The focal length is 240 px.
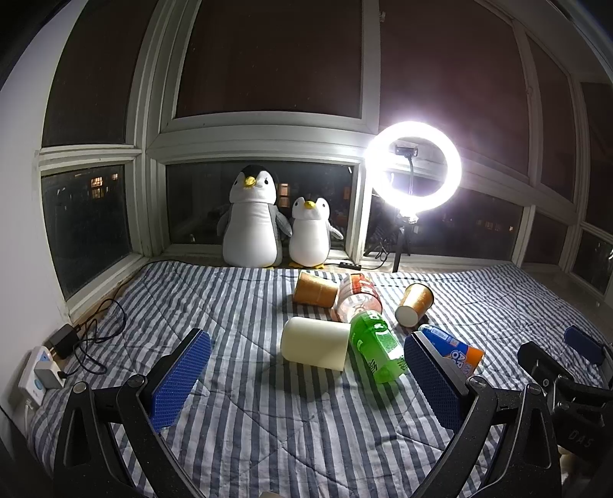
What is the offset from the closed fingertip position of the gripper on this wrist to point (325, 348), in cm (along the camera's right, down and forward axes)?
(2.6, 8.9, 18.5)

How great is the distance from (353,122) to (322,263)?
17.49 inches

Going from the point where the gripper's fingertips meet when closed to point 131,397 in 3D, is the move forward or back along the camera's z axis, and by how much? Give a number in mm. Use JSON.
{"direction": "back", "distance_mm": 75}

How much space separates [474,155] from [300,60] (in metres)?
0.703

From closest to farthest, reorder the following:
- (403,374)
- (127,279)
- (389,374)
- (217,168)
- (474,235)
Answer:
(389,374) → (403,374) → (127,279) → (217,168) → (474,235)

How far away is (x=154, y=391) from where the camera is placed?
63 mm

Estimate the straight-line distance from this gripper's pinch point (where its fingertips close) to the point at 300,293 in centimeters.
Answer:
34.8

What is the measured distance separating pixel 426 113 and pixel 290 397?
877 mm

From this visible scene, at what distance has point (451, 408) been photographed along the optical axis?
6.2 cm

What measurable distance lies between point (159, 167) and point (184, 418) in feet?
2.441

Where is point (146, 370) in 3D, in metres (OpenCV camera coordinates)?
(-0.254, 0.173, 0.278)

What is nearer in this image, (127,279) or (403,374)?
(403,374)

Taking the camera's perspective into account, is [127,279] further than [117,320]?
Yes

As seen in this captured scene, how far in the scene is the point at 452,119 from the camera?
24.38 inches

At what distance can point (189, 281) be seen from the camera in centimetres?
54.8

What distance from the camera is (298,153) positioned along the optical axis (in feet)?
2.100

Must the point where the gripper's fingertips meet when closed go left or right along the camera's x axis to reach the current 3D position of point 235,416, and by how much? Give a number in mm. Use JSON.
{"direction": "left", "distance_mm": 93}

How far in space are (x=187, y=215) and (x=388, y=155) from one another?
69.2 centimetres

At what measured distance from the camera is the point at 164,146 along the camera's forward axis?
58.5cm

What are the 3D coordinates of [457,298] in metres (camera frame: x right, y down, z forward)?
(0.414, 0.104, 0.554)

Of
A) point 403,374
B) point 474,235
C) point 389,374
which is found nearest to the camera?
point 389,374

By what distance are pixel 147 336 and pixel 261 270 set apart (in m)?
0.350

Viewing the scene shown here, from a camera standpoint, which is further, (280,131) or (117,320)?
(280,131)

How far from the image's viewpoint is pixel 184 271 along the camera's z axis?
582 millimetres

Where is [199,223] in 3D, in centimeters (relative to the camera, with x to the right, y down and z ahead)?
(-38.0, -13.0, 75.9)

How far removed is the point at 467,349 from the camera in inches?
11.36

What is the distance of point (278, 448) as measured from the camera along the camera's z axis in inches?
8.29
